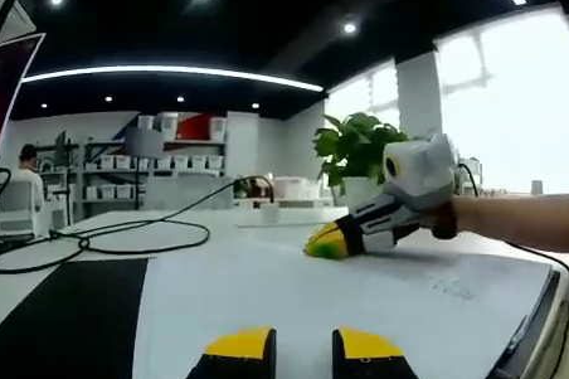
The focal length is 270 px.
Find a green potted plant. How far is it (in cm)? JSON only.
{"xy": [350, 146], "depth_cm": 67.1}
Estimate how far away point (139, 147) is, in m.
2.802
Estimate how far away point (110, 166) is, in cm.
411.5
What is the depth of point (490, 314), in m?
0.133
